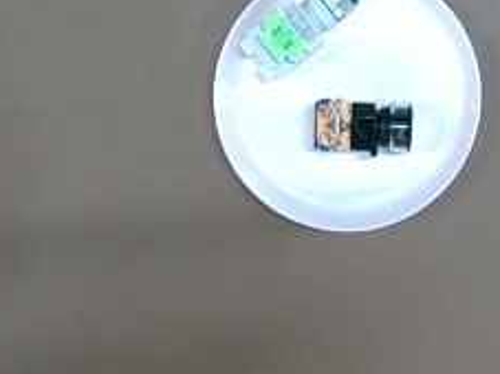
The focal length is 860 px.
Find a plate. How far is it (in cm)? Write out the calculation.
Position in the image: (401, 47)
Edge pixels: (214, 96), (479, 96)
Apparent size = 479 - 214 = 265 px
Physical size ≈ 18.3 cm
Distance from the camera = focal length · physical size / apparent size = 860 · 18.3 / 265 = 59.4 cm
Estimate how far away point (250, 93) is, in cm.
60.1
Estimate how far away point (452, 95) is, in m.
0.597
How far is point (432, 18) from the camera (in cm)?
58.5
